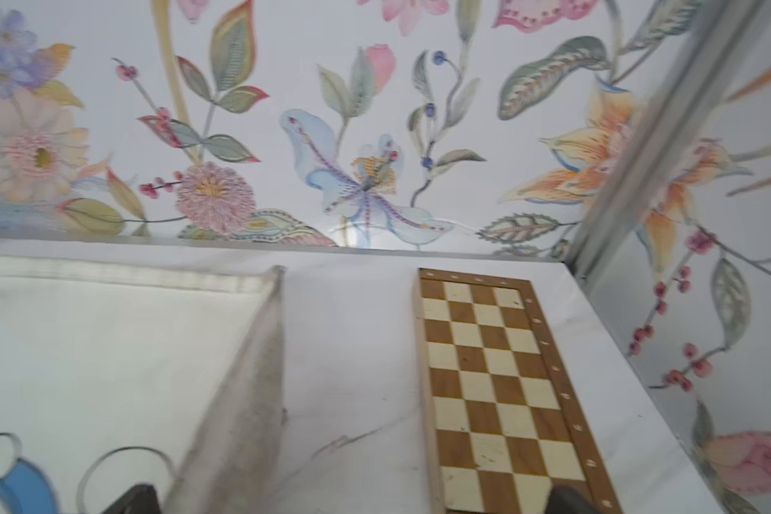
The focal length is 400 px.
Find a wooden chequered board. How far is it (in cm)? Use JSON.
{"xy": [510, 442], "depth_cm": 28.9}
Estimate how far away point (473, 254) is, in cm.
53.2
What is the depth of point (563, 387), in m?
0.327
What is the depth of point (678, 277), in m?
0.405
